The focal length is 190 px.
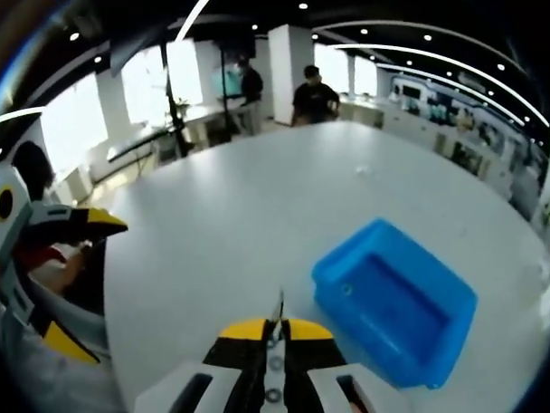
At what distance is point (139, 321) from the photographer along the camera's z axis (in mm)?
163

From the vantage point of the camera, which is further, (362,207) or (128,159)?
(128,159)

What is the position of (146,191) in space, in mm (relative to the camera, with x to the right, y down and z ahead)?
(-353, -49, 442)

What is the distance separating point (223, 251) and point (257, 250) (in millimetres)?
48

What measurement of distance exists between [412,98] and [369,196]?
16.608 ft

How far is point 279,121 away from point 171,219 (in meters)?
4.172

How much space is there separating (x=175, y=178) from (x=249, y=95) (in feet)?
6.594

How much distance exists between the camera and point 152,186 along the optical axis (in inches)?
18.21

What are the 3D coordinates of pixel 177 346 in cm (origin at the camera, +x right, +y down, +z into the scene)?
(-10.6, 14.7, 14.5)

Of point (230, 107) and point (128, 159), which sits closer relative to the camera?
point (230, 107)

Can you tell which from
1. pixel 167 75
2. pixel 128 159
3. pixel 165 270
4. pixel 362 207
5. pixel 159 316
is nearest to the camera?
pixel 159 316

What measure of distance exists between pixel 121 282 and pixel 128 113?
4.112 m

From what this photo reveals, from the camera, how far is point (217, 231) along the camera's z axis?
0.962 feet

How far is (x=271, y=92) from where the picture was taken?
3763 mm

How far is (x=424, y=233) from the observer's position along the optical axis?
0.848 feet

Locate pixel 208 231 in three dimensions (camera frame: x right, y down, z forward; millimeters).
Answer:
(-107, 39, 295)

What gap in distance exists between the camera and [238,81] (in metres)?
1.418

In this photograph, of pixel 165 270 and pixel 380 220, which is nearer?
pixel 380 220

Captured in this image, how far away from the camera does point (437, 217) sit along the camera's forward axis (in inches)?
11.35

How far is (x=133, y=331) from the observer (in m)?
0.151

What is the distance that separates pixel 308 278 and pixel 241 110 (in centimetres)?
213.2

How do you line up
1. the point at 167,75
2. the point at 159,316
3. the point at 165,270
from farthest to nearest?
the point at 167,75, the point at 165,270, the point at 159,316

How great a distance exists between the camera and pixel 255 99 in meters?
2.110
